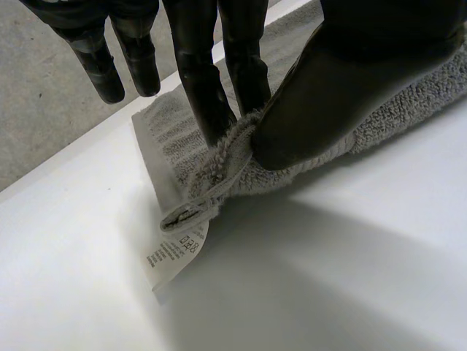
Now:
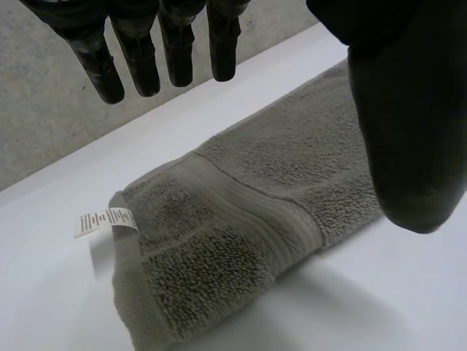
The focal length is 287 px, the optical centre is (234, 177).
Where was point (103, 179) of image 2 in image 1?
[68, 179]
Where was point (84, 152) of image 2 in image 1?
[50, 162]
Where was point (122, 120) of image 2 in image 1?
[88, 124]
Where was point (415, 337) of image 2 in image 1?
[427, 261]
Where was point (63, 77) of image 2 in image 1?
[14, 86]
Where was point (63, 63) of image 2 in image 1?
[12, 70]
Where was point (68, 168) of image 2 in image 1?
[34, 180]
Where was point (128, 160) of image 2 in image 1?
[93, 157]
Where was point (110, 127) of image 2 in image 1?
[76, 134]
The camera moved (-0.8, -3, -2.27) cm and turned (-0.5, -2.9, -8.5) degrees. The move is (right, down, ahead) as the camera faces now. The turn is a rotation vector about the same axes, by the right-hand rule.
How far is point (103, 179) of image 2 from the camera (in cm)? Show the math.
Match in image 1: (68, 179)
Lens distortion: small
Without the rotation = (68, 179) rotated by (0.5, 2.9, 8.5) degrees = (88, 154)
Parallax in y = 154 - 179 = -25 px
Pixels from centre = 154 - 177 = -23 px
Depth = (focal length · move down - pixels from centre · move ahead) / parallax = (287 · (-3) - (-23) · (-2.27)) / (-25) = (-861 - 52.21) / (-25) = -913.21 / (-25) = 36.5 cm
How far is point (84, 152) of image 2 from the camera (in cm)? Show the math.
Match in image 1: (50, 162)
Lens distortion: small
Without the rotation = (50, 162) rotated by (0.5, 2.9, 8.5) degrees = (74, 135)
Parallax in y = 135 - 152 = -17 px
Pixels from centre = 135 - 177 = -42 px
Depth = (focal length · move down - pixels from centre · move ahead) / parallax = (287 · (-3) - (-42) · (-2.27)) / (-17) = (-861 - 95.34) / (-17) = -956.34 / (-17) = 56.3 cm
